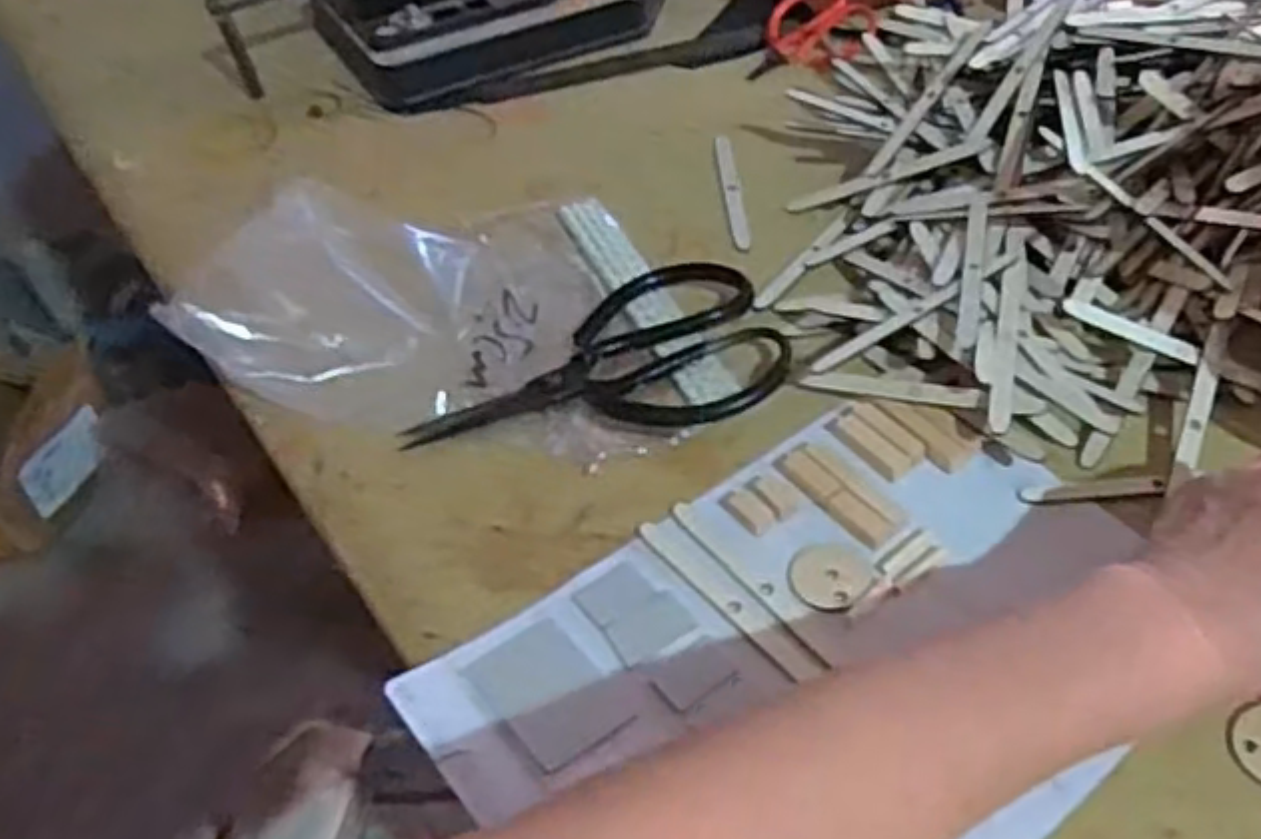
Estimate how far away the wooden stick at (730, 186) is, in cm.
68.9
